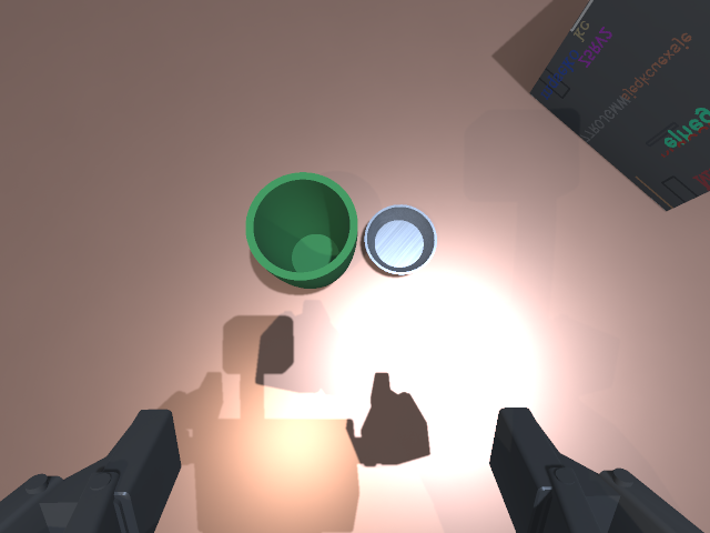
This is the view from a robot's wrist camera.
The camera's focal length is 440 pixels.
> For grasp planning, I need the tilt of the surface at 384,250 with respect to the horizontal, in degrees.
1
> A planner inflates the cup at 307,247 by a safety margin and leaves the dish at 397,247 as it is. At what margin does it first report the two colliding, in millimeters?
12
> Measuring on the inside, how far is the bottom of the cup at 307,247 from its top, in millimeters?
82
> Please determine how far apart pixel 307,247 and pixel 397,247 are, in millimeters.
68
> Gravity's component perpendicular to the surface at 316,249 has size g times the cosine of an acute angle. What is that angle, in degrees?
0
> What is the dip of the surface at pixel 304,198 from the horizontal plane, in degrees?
86
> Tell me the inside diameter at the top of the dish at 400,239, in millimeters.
49
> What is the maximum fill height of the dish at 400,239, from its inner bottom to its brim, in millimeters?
13
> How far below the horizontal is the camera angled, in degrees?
78
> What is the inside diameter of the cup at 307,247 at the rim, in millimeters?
55
